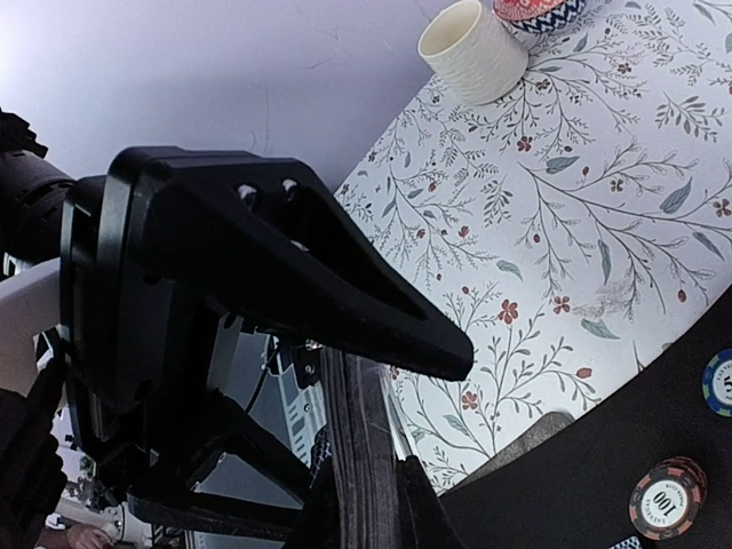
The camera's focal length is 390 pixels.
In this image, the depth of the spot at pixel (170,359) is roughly 12 centimetres.
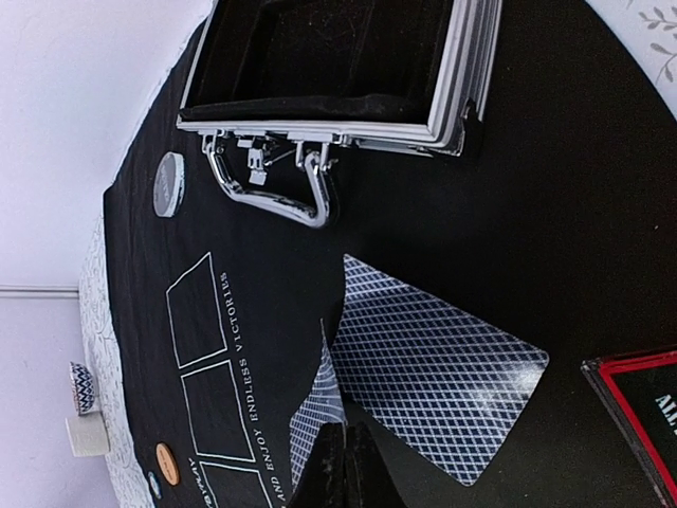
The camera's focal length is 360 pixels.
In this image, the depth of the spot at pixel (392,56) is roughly 13 centimetres.
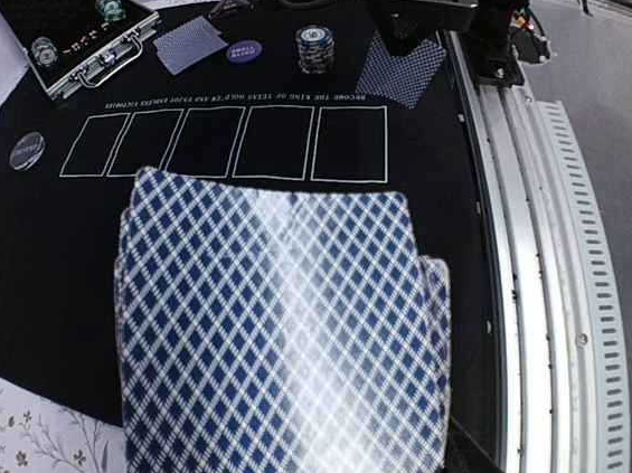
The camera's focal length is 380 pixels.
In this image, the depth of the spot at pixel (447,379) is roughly 7 centimetres.
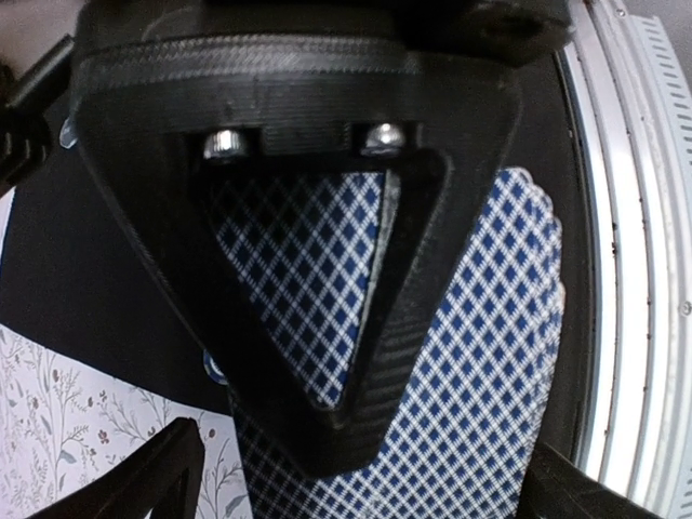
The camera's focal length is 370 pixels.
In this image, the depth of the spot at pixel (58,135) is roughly 40 centimetres.
